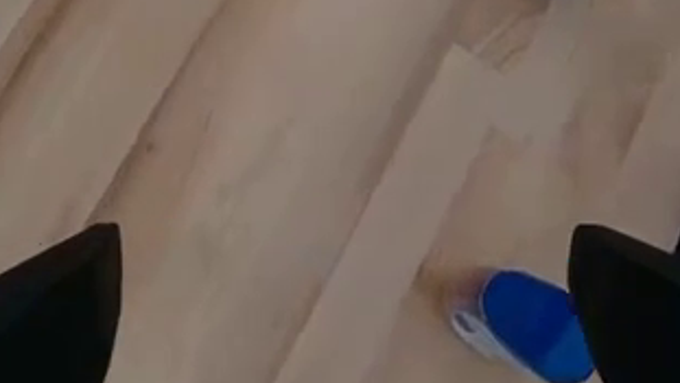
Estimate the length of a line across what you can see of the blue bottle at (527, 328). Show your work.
Real size ≈ 4.2 cm
Edges: (513, 359), (548, 283)
Apparent size = √((548 - 513)² + (359 - 283)²) = 84 px
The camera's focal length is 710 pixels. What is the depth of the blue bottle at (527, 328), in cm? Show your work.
Distance = focal length × real size / apparent size = 710 × 4.2 / 84 = 35.5 cm
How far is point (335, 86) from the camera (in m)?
0.44
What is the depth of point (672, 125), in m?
0.48
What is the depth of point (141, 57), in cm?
41.9
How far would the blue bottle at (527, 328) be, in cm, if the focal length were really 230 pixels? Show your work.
Distance = focal length × real size / apparent size = 230 × 4.2 / 84 = 11.5 cm
